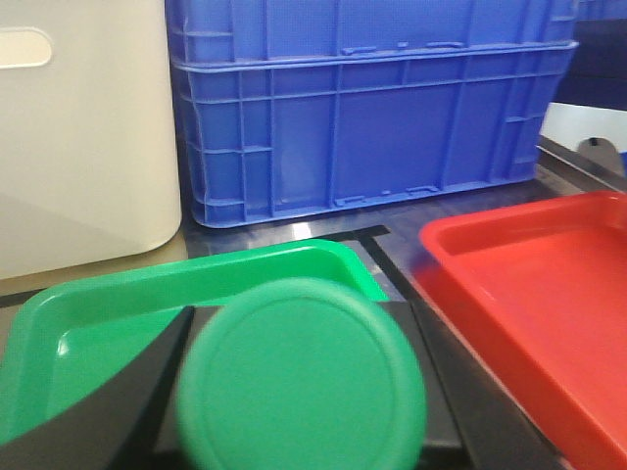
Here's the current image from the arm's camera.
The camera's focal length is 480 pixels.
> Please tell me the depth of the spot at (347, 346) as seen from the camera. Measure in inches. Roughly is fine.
The camera is 3 in from the spot at (347, 346).
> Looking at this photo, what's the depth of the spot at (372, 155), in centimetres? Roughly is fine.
It's 49 cm away.
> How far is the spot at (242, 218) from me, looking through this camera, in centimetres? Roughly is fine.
Around 48 cm.
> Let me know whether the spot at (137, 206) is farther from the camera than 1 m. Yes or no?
No
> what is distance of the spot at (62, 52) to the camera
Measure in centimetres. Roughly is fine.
It's about 32 cm away.
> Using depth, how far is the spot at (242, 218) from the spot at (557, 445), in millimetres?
Close to 311 mm.
